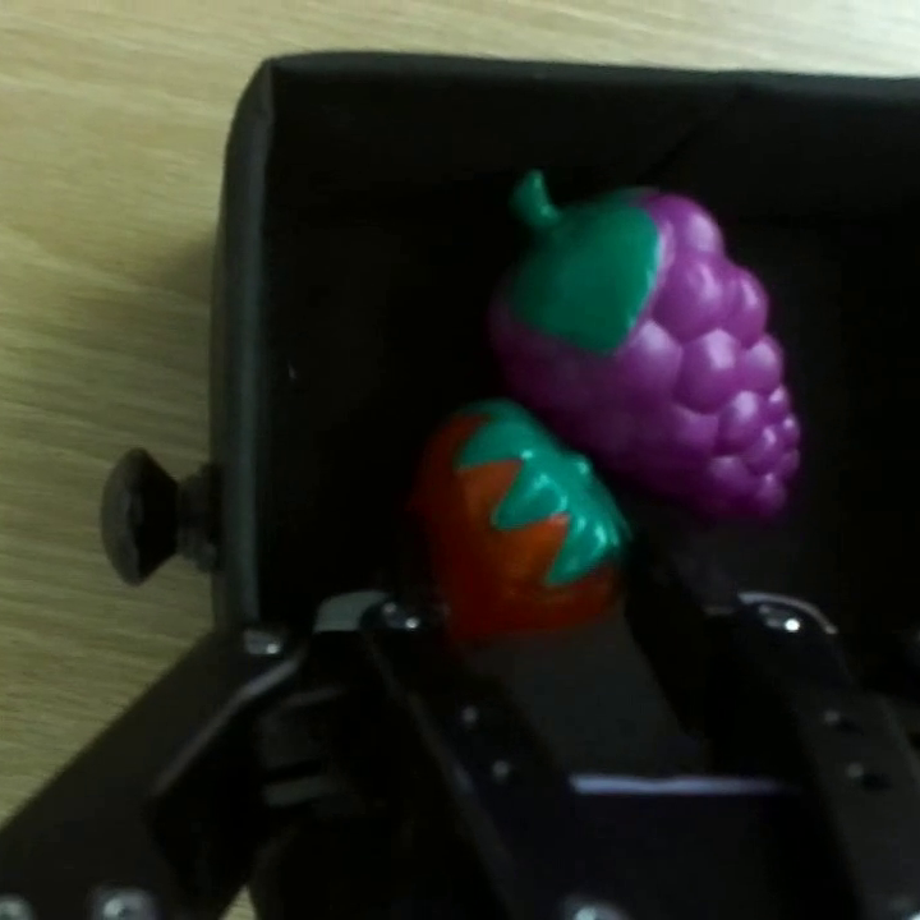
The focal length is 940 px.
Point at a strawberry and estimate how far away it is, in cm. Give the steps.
Position in the image: (497, 542)
Edge pixels: (486, 401), (551, 630)
Size in the image = sqrt((551 - 486)^2 + (630 - 401)^2) = 238 px
Actual size ≈ 4.3 cm
Depth = focal length * actual size / size in the image = 940 * 4.3 / 238 = 17.0 cm
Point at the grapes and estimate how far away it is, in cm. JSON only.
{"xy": [677, 369], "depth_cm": 16.1}
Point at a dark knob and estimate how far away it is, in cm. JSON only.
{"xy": [139, 516], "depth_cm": 15.8}
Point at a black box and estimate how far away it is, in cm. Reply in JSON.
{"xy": [243, 318], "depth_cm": 13.7}
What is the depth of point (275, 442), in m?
0.198
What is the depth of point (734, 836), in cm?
9.0
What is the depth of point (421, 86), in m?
0.143
